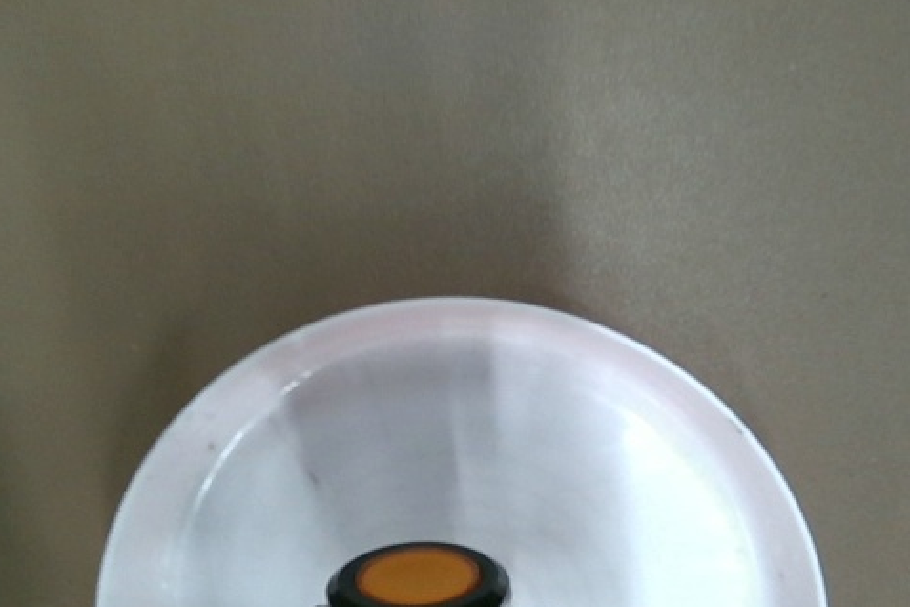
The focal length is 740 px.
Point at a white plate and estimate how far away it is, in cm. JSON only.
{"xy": [517, 432], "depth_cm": 18.7}
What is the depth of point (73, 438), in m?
0.194
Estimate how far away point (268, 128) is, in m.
0.179
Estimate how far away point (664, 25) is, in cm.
17.4
